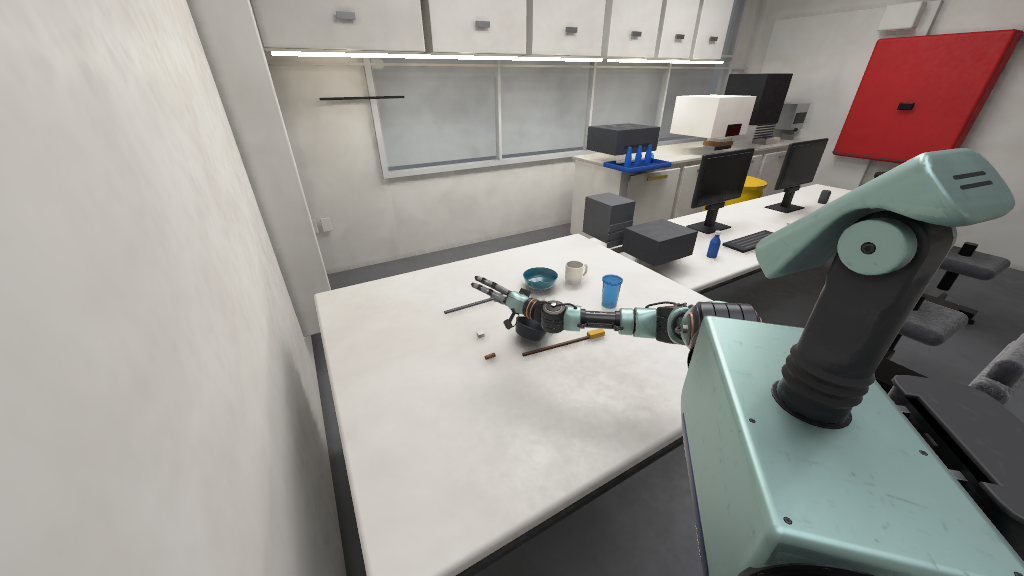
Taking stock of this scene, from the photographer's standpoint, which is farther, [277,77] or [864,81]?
[864,81]

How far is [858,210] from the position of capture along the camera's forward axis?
295 millimetres

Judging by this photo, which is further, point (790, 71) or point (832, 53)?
point (790, 71)

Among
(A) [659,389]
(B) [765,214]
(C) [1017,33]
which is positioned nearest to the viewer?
(A) [659,389]

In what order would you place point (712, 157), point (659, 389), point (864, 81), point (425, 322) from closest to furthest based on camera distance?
point (659, 389)
point (425, 322)
point (712, 157)
point (864, 81)

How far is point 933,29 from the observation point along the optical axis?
379.1 cm

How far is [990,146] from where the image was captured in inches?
144.12

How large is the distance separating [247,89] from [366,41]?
1.340 m

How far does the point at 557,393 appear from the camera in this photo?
106.4 cm

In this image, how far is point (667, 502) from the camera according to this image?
169.1cm

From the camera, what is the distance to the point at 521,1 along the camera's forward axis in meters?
3.081

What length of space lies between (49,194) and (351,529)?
5.535 feet

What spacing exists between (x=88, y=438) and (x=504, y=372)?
0.893 meters

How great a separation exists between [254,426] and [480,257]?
1230 mm

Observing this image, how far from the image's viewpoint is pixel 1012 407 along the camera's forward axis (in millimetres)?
2163

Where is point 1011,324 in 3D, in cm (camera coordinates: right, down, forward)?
(389.0, 28.4, 288.6)

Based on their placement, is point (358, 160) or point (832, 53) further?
point (832, 53)

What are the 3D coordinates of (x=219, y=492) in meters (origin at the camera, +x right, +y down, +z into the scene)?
(-0.442, 0.309, 0.560)

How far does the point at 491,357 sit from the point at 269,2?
2768mm

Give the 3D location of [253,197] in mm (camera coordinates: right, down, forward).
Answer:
(-1269, -444, 1819)

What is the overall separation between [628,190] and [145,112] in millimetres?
3542

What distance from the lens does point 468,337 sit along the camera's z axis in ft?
4.261

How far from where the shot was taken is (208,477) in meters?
0.539
